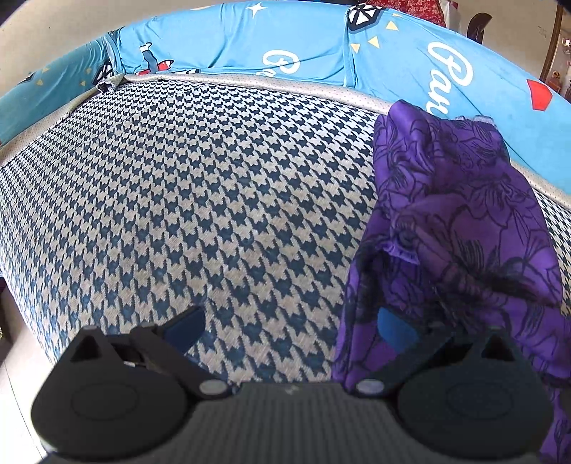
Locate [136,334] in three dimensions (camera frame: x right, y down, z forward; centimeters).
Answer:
(-5.3, 3.0, 7.6)

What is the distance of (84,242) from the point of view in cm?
22.3

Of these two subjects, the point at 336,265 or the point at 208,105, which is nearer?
the point at 336,265

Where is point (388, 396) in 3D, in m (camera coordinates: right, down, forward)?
(0.025, 0.039, 0.059)

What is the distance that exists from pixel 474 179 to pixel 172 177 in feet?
1.079

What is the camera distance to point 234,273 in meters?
0.210

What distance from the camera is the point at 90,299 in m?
0.187

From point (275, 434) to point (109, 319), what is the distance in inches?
7.88

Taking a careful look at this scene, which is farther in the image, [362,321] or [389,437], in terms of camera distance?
[362,321]

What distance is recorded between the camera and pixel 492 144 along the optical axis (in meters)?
0.263

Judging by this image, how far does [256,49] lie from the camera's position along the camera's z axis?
40.5 centimetres

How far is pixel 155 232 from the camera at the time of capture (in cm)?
23.4

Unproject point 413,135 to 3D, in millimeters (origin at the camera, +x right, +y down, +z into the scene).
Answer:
(117, -106, 219)

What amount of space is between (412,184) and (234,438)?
0.221 m

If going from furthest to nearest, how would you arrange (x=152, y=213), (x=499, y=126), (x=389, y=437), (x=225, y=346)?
(x=499, y=126), (x=152, y=213), (x=225, y=346), (x=389, y=437)

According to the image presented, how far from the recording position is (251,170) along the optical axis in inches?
11.22

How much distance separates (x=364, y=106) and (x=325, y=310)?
0.334 metres

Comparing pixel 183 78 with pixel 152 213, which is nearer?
pixel 152 213

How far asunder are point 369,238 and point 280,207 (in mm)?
94

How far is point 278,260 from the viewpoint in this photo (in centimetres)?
22.2

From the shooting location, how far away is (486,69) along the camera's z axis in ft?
0.860

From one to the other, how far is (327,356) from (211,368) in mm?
81

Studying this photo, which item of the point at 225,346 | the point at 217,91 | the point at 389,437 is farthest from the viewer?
the point at 217,91
